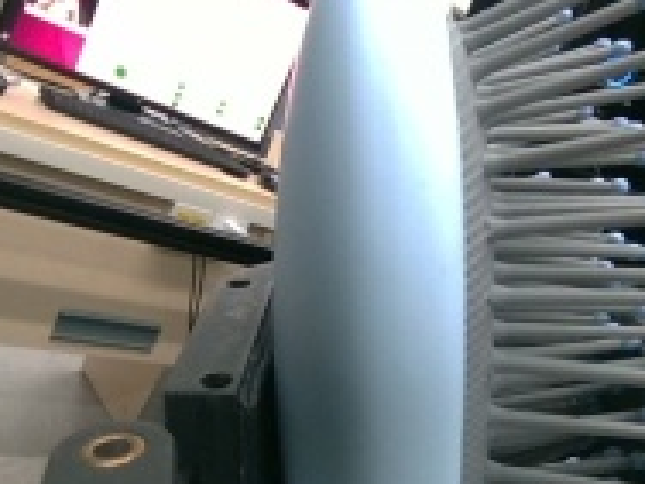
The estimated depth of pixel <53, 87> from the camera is 152.9cm.
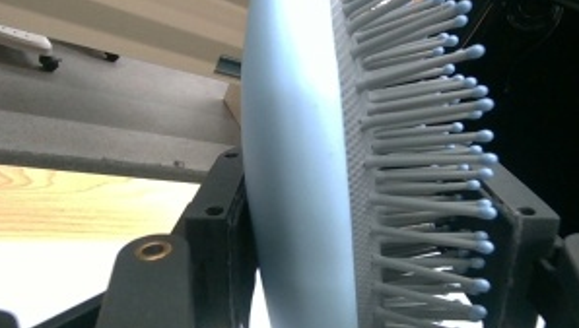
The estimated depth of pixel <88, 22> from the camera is 116.0cm.
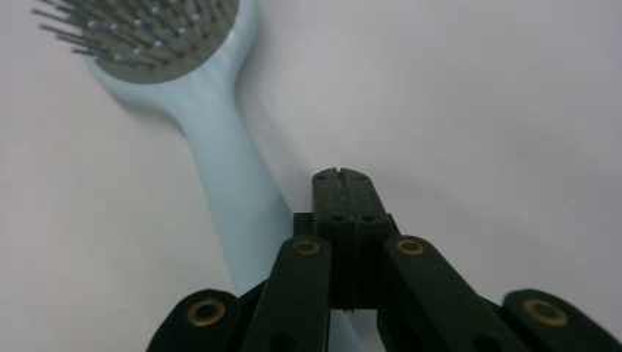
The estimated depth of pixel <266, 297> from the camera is 5.5cm.
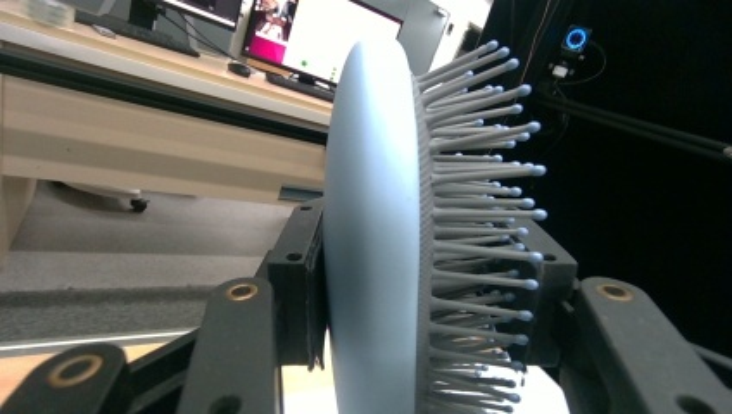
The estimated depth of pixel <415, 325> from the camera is 7.2cm.
